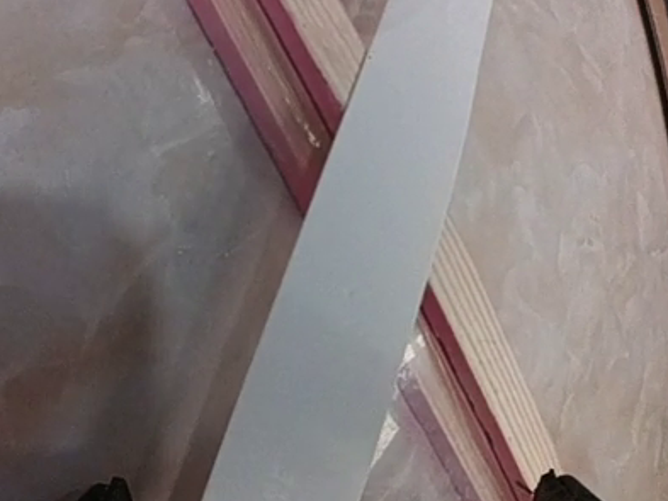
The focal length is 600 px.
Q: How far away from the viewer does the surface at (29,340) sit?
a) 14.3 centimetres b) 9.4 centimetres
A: b)
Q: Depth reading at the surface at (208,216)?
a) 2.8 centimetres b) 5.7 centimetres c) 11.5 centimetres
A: c)
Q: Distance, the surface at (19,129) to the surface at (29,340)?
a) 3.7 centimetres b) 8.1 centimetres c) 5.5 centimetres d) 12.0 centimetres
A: a)
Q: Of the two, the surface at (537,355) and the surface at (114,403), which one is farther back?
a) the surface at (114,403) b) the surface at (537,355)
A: b)
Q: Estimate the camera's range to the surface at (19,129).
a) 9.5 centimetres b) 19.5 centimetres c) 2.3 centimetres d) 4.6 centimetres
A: a)
